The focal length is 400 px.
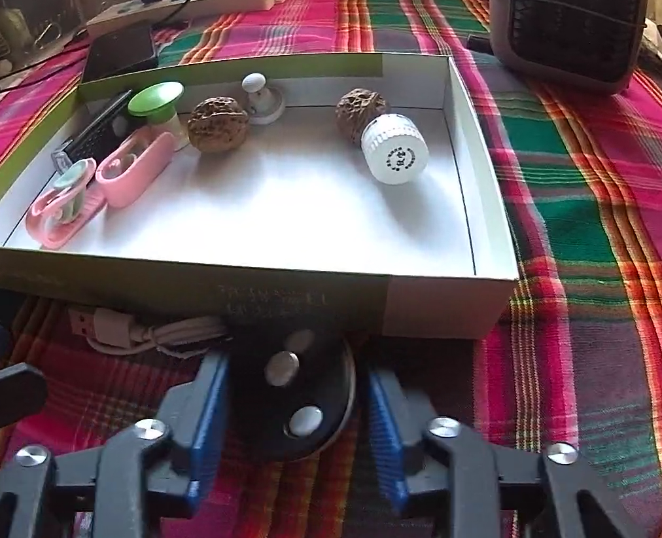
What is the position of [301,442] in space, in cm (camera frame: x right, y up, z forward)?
(-0.8, -4.9, 10.6)

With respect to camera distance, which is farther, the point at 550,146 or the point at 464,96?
the point at 550,146

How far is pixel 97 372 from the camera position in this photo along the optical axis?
13.0 cm

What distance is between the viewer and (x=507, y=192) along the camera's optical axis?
0.577 feet

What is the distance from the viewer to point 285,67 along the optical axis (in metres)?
0.20

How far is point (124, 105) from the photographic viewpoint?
205 millimetres

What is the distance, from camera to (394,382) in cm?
10.2

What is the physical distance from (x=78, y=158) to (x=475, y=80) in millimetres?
254

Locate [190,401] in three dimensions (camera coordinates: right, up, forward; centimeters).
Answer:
(-3.3, -3.2, 8.9)

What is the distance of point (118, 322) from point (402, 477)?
107 mm

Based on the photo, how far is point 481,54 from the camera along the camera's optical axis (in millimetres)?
269

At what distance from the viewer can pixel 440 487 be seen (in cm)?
6.9

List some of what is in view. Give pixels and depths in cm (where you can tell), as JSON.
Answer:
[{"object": "box", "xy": [426, 306], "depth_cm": 11.9}, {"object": "tabletop", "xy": [655, 270]}, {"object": "black remote", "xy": [292, 401], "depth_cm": 11.2}, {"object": "white cable", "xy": [144, 332]}]

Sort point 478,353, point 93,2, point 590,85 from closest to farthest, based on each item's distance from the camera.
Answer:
point 478,353, point 590,85, point 93,2

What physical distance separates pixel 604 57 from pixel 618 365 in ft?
0.69

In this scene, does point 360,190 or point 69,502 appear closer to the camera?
point 69,502

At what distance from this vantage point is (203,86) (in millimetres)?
215

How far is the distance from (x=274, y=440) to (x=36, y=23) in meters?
0.65
